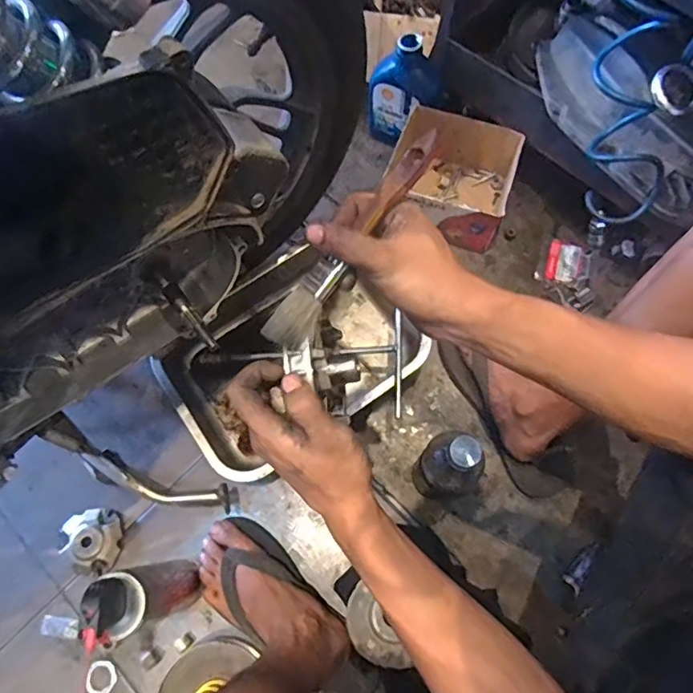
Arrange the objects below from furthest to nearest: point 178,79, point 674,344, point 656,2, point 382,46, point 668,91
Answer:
point 382,46
point 668,91
point 656,2
point 674,344
point 178,79

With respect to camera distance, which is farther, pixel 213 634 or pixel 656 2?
pixel 213 634

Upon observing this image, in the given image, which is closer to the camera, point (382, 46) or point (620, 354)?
point (620, 354)

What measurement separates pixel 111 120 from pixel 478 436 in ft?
2.042

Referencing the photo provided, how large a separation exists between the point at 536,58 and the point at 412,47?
19.1 cm

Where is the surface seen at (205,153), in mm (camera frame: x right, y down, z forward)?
(-109, -149, 401)

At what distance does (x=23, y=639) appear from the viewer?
2.359 feet

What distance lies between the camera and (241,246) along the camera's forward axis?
22.25 inches

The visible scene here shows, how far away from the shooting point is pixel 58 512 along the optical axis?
2.536ft

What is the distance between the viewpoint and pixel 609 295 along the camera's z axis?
853 mm

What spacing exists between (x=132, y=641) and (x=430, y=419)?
51.6 centimetres

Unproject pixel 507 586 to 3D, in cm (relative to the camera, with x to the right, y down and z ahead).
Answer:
(21.6, 32.3, 69.8)

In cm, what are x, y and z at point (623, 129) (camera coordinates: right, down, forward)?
(36.0, -28.2, 67.5)

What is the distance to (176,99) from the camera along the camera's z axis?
0.349 meters

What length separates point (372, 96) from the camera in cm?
91.6

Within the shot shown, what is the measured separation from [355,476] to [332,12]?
471 millimetres

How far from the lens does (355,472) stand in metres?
0.365

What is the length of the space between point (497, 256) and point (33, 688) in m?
0.939

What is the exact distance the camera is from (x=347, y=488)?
0.366m

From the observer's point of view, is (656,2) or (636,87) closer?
(656,2)

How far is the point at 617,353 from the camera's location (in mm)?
356

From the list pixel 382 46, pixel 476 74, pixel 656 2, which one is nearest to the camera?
pixel 656 2

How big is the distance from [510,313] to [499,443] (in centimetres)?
45.1
